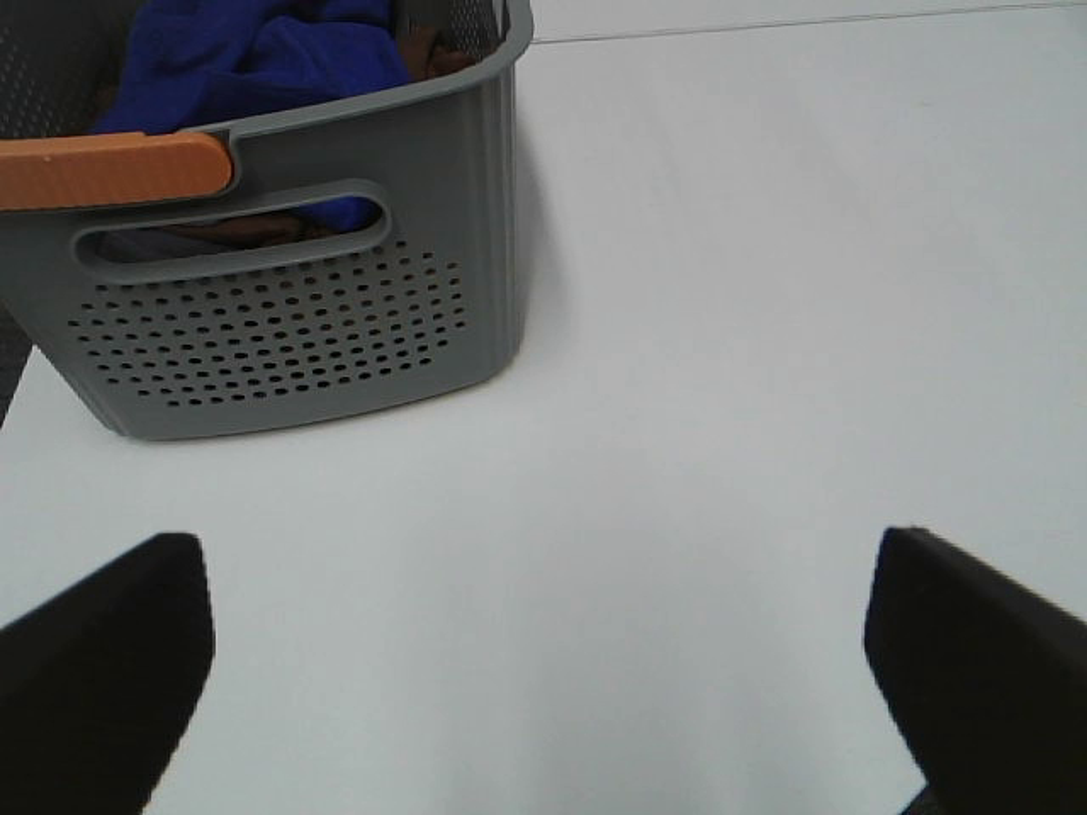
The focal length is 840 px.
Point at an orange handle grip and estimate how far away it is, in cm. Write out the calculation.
Pixel: (111, 170)
Edge pixels: (114, 135), (118, 205)
Size in the image = sqrt((118 - 114)**2 + (205 - 135)**2) = 70 px
Physical size ~ 2.4 cm
Distance from the camera = focal length * physical size / size in the image = 840 * 2.4 / 70 = 28.8 cm
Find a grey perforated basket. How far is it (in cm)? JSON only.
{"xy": [289, 325], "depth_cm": 38.0}
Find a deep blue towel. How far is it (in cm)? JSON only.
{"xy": [255, 61], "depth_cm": 52.4}
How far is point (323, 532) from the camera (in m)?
0.41
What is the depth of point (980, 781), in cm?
9.6
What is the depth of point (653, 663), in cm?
36.2
